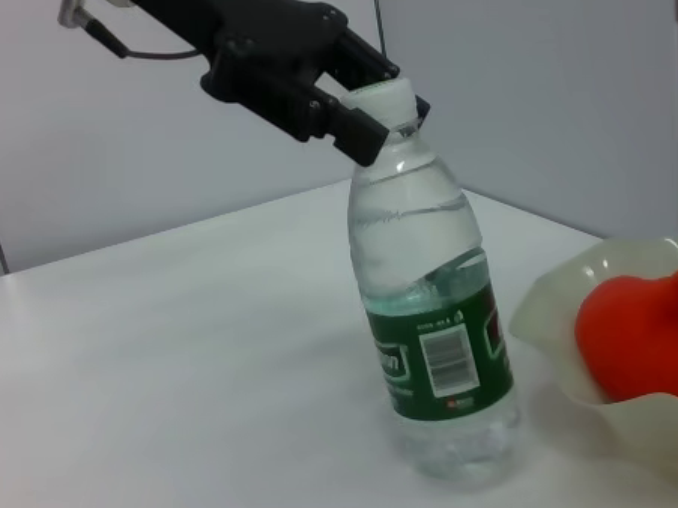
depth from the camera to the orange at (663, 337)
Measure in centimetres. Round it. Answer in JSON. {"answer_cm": 44}
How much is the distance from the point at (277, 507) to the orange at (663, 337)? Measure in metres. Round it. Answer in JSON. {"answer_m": 0.20}
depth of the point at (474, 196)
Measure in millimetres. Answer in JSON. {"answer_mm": 831}
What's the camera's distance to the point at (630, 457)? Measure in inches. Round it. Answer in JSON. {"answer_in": 17}
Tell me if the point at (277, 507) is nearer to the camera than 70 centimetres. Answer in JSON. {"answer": true}
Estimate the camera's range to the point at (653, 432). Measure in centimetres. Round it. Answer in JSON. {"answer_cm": 39}
